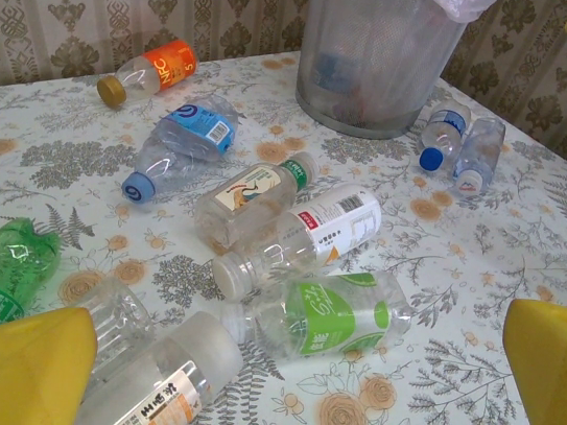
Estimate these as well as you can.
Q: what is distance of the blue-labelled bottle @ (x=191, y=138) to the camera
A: 19.5 in from the camera.
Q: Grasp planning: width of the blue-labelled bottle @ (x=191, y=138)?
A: Probably around 3.1 in.
